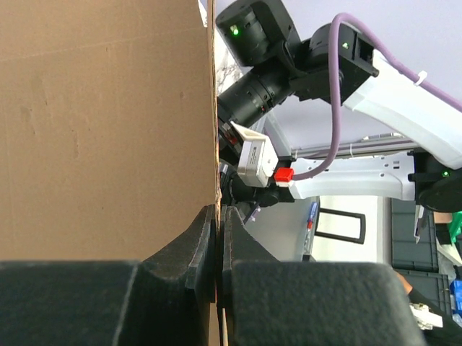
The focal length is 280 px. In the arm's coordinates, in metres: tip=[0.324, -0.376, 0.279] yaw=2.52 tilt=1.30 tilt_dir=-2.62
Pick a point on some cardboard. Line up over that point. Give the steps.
Cardboard: pixel (108, 142)
Going straight down, the gripper lands at: (179, 214)
Offset right in the picture: about -0.027 m
Offset up in the picture: about 0.043 m
Picture right, in the arm's axes = (cos(yaw), sin(yaw)) = (cos(2.52), sin(2.52)) = (-0.813, 0.582)
Picture up, in the arm's axes = (-sin(yaw), cos(yaw)) = (-0.582, -0.813)
Move = offset right * picture right + offset up * picture up = -0.027 * (-0.813, 0.582) + 0.043 * (-0.582, -0.813) = (-0.003, -0.051) m
Goal = tip + move = (0.324, -0.376) + (-0.003, -0.051) = (0.321, -0.427) m
Length of the move = sqrt((-0.003)^2 + (-0.051)^2) = 0.051 m
Lined up before moving (within 0.02 m)? 0.051 >= 0.02, so no
